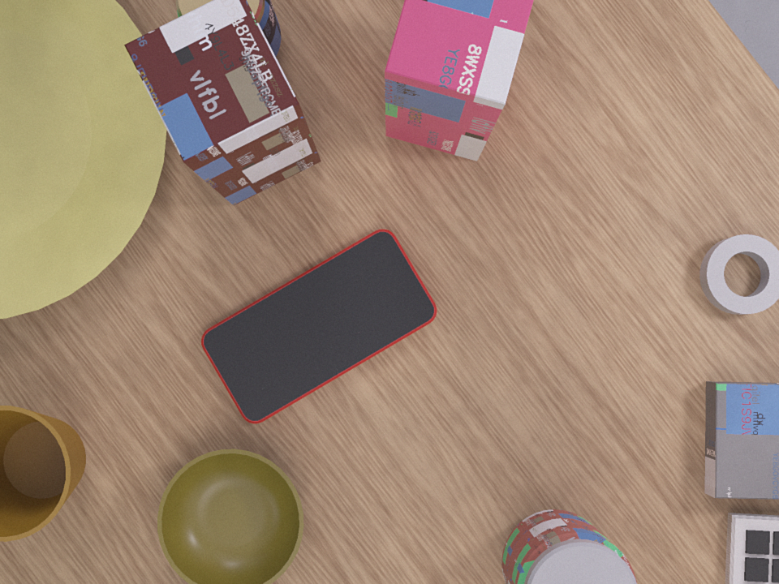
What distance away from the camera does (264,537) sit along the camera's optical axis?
0.822 m

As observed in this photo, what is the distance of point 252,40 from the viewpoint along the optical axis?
633mm

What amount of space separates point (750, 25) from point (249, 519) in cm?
128.7

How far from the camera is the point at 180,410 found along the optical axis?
2.722ft

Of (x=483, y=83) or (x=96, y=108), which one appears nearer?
(x=483, y=83)

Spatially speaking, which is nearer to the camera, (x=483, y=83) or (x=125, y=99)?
(x=483, y=83)

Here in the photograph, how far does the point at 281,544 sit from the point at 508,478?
16.7 cm

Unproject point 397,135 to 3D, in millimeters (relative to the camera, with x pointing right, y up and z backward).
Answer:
(5, 110, -820)

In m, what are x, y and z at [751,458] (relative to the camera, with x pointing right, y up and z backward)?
(0.249, -0.115, -0.801)

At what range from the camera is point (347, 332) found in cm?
82.4

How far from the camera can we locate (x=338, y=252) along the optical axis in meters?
0.828

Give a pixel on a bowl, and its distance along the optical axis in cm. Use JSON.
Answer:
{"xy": [230, 520], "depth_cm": 82.3}

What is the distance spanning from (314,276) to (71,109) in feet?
0.694

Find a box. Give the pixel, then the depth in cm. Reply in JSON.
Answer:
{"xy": [225, 99], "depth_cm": 63.2}

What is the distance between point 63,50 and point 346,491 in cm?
37.4

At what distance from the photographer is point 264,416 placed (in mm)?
821

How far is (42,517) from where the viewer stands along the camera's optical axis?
0.764 m

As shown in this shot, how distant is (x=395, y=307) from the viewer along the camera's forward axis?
2.705 feet
